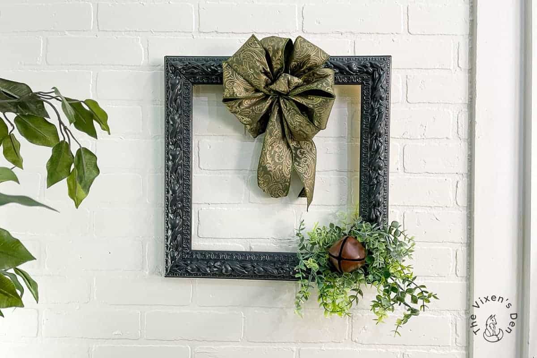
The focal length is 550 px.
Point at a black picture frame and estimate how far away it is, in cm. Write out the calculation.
Position in the image: (183, 176)
Edge pixels: (166, 215), (388, 99)
Apparent size = sqrt((388 - 166)**2 + (215 - 99)**2) = 250 px
True size ~ 48.5 cm
Depth = focal length * true size / apparent size = 550 * 48.5 / 250 = 106.7 cm
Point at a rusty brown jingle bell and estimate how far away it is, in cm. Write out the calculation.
Position in the image: (347, 254)
Edge pixels: (330, 256), (365, 253)
Apparent size = sqrt((365 - 330)**2 + (256 - 253)**2) = 35 px
True size ~ 6.5 cm
Depth = focal length * true size / apparent size = 550 * 6.5 / 35 = 102.1 cm
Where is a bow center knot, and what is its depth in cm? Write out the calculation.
Position in the image: (285, 83)
Edge pixels: (268, 88), (301, 80)
Apparent size = sqrt((301 - 268)**2 + (88 - 80)**2) = 34 px
True size ~ 6.2 cm
Depth = focal length * true size / apparent size = 550 * 6.2 / 34 = 100.3 cm
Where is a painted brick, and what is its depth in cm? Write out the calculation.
Position in the image: (293, 327)
Edge pixels: (245, 325), (347, 328)
Apparent size = sqrt((347 - 245)**2 + (328 - 325)**2) = 102 px
True size ~ 20.4 cm
Depth = focal length * true size / apparent size = 550 * 20.4 / 102 = 110.0 cm
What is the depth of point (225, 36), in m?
1.084
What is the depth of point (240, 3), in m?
1.081
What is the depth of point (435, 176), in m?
1.074
